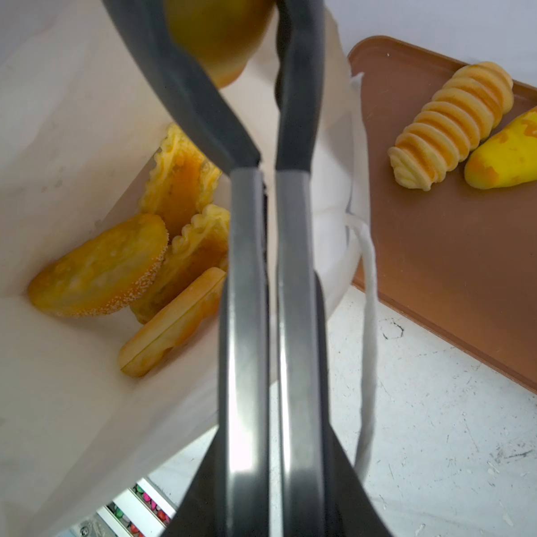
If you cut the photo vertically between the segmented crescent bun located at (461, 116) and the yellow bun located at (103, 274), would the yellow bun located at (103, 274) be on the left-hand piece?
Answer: Yes.
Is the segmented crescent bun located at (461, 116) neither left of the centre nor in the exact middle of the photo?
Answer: Yes.
